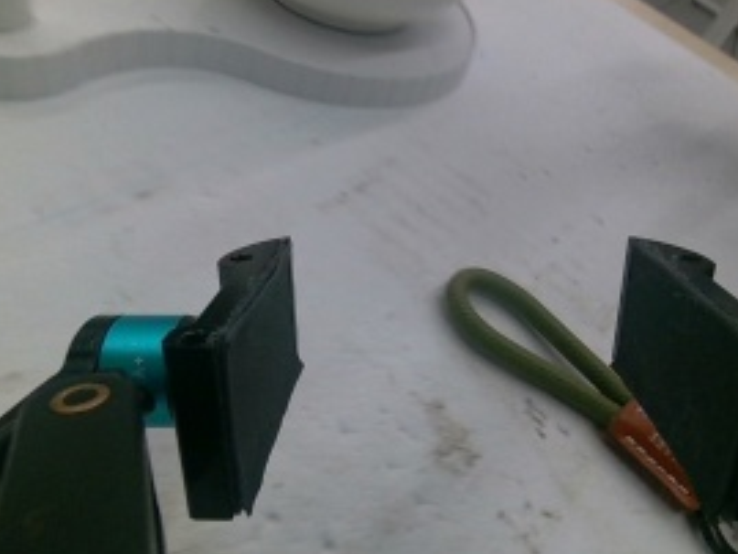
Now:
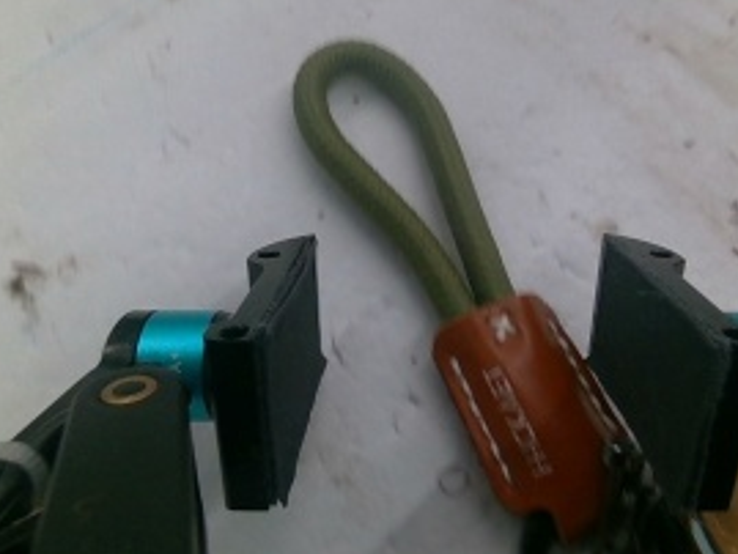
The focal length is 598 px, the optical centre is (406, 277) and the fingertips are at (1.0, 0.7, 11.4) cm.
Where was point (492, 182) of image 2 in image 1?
[356, 361]
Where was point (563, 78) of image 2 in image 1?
[417, 297]
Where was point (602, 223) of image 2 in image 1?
[433, 402]
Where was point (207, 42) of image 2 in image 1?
[159, 232]
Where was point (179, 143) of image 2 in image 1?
[124, 300]
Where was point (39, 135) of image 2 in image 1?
[11, 278]
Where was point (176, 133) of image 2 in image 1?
[123, 292]
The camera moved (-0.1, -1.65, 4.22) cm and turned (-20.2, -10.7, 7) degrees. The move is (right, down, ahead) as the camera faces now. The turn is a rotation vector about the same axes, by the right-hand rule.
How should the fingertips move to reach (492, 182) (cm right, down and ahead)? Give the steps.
Match in image 1: (356, 361)
Lens distortion: small
Corrected for the turn = (356, 361) rotated by (20.2, 10.7, -7) degrees = (467, 146)
Shift in y = 146 - 182 = -36 px
Pixels from centre = 146 - 277 = -131 px
Depth = (focal length · move down - pixels from centre · move ahead) / shift = (598 · (-1.65) - (-131) · 4.22) / (-36) = (-986.7 - (-552.82)) / (-36) = -433.88 / (-36) = 12.1 cm
Right of the camera = (x - centre x) · depth / focal length = (492 - 406) · 12.1 / 598 = 1.7 cm
Down from the camera = (y - centre y) · depth / focal length = (182 - 277) · 12.1 / 598 = -1.9 cm
Offset = (right, down, depth) - fingertips = (1.7, -1.9, 12.1) - (1.0, 0.7, 11.4) = (0.7, -2.6, 0.7) cm
Between the fingers? no
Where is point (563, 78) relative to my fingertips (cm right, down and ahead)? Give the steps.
Match in image 1: (417, 297)
Lens distortion: small
Corrected for the turn = (417, 297) rotated by (20.2, 10.7, -7) degrees = (524, 68)
Shift in x = 524 - 563 = -39 px
Pixels from centre = 524 - 406 = 118 px
Depth = (focal length · move right - pixels from centre · move ahead) / shift = (598 · (-0.1) - 118 · 4.22) / (-39) = (-59.8 - 497.96) / (-39) = -557.76 / (-39) = 14.3 cm
Right of the camera = (x - centre x) · depth / focal length = (563 - 406) · 14.3 / 598 = 3.8 cm
Down from the camera = (y - centre y) · depth / focal length = (78 - 277) · 14.3 / 598 = -4.8 cm
Offset = (right, down, depth) - fingertips = (3.8, -4.8, 14.3) - (1.0, 0.7, 11.4) = (2.8, -5.5, 2.9) cm
Between the fingers? no
